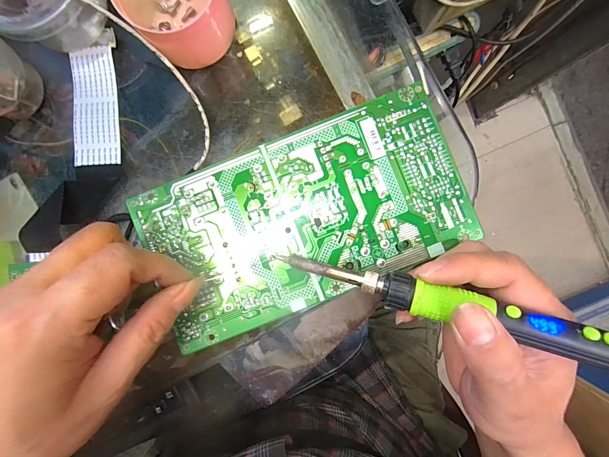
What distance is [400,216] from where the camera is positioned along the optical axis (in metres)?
0.20

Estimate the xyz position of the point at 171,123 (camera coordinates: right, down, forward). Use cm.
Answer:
(-9.9, -7.9, 22.8)

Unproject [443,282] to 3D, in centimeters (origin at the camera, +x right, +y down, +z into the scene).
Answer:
(7.4, 2.9, 16.2)

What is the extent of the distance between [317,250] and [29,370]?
0.492 feet

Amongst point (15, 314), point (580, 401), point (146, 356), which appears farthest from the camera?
point (580, 401)

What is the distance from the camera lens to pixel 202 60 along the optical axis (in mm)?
214

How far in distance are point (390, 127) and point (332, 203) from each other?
6.4cm

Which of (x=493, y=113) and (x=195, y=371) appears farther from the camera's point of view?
(x=493, y=113)

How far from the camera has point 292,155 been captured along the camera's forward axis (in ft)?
0.68

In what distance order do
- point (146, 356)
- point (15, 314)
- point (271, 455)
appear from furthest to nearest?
point (271, 455) > point (146, 356) > point (15, 314)

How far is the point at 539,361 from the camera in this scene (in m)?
0.16

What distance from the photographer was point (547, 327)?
15.0cm

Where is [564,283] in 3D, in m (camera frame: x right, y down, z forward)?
(0.944, 0.198, 1.107)

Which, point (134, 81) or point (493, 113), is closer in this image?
point (134, 81)

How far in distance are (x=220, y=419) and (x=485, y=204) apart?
3.540ft

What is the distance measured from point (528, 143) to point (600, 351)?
1.19m

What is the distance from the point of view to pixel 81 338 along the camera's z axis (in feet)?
0.45

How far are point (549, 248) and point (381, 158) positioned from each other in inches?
48.12

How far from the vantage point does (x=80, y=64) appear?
226 millimetres

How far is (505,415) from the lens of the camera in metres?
0.16

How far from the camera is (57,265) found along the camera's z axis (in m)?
0.14

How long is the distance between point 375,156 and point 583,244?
51.01 inches

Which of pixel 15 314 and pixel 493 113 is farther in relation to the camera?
pixel 493 113
